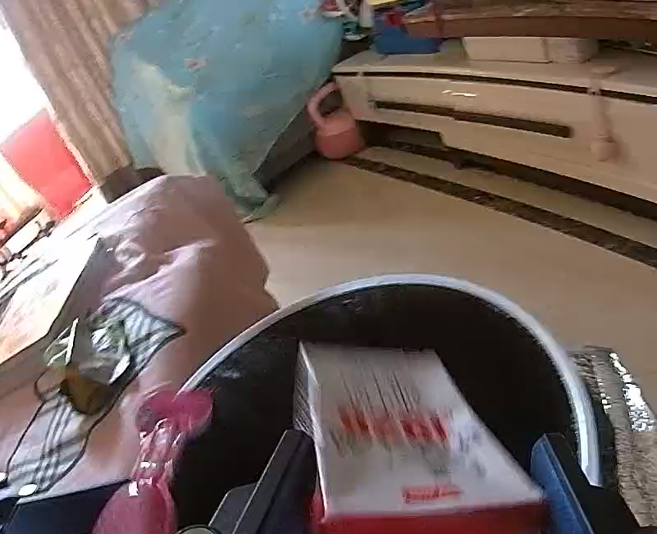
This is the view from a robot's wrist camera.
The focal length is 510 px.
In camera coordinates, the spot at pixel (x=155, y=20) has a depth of 71.0in.
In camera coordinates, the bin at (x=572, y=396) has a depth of 5.3in.
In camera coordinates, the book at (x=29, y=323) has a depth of 16.9in.
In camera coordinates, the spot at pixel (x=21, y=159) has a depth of 111.3in.
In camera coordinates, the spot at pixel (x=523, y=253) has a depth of 36.1in.
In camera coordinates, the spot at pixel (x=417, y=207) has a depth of 47.4in.
